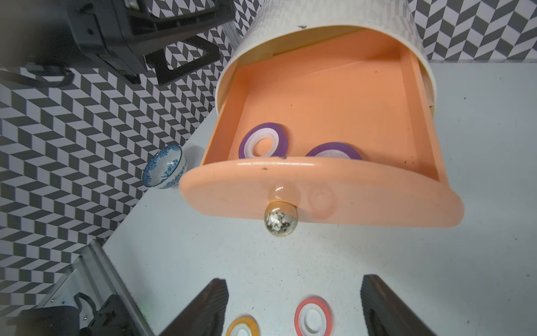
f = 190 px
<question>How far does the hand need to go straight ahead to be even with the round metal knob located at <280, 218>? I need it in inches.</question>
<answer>~1.2in</answer>
